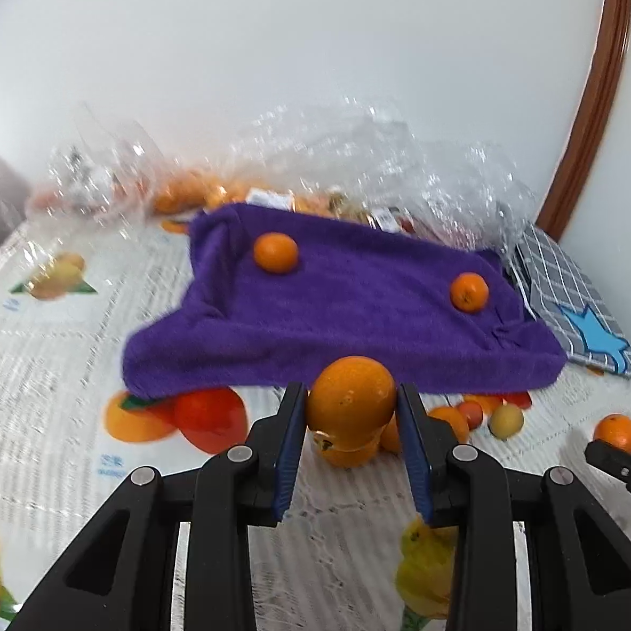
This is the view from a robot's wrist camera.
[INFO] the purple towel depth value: 31.5 centimetres
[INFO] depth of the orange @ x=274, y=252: 28.1 centimetres
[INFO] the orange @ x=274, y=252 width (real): 4.1 centimetres
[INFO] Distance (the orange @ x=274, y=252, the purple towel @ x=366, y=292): 9.5 centimetres
